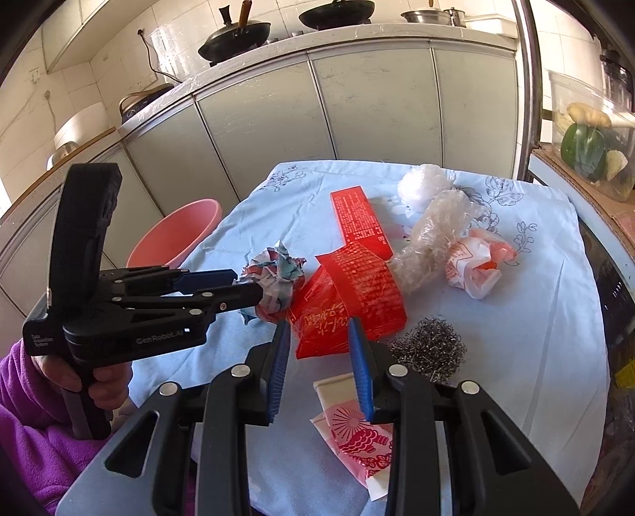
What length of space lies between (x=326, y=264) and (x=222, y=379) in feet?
0.430

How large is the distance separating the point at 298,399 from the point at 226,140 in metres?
0.828

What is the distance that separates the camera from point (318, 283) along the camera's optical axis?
20.2cm

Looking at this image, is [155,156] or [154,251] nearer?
[154,251]

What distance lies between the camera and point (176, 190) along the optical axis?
84.7 cm

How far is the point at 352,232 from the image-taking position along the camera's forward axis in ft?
0.812

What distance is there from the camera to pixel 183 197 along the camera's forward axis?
874 millimetres

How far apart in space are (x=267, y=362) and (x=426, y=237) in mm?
158

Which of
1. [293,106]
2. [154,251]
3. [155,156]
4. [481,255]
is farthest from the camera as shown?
[155,156]

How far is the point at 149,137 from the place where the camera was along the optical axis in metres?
0.671

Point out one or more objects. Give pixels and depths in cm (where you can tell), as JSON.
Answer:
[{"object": "counter", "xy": [278, 49]}, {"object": "orange-white wrapper", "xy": [477, 266], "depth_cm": 15.8}, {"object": "red plastic bag", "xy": [350, 301], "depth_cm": 16.0}]

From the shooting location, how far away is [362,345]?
3.79 inches

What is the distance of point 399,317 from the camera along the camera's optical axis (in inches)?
6.99

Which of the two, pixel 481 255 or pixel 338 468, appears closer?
pixel 338 468

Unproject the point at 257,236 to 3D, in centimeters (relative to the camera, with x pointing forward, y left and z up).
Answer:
(32.7, 8.4, 3.5)

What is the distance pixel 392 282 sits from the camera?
0.177m

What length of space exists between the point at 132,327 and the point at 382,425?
14.6 centimetres

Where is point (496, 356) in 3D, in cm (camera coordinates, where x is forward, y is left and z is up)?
(14.2, -13.8, -7.3)
